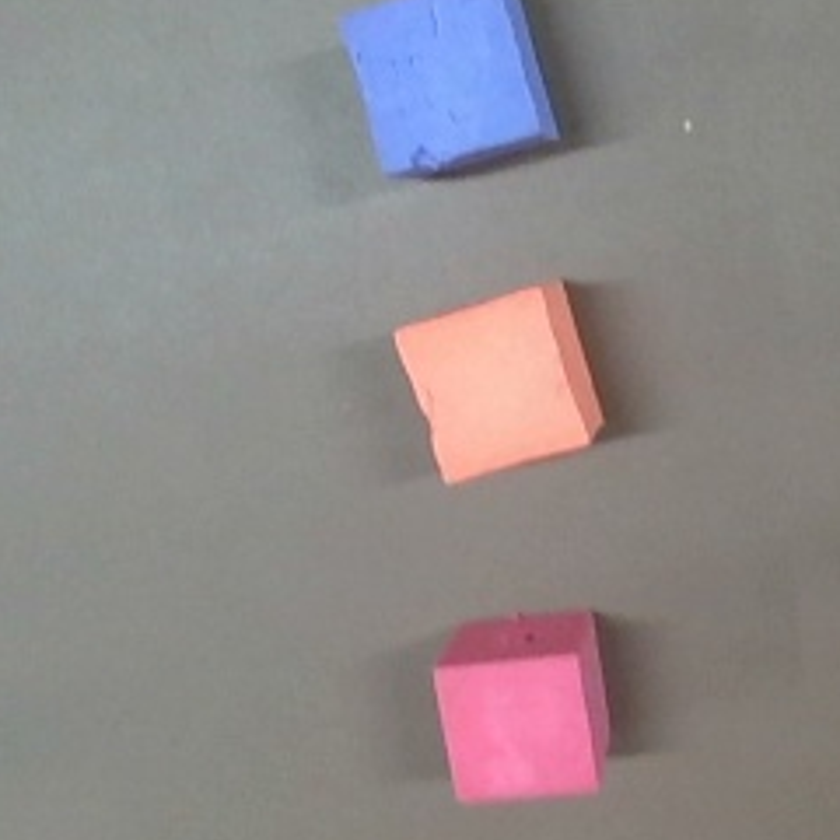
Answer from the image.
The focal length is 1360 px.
width of the orange block at pixel (502,372) (cm)	6.6
estimated 3D distance, the cube at pixel (446,54) to the orange block at pixel (502,372) (cm)	11.8
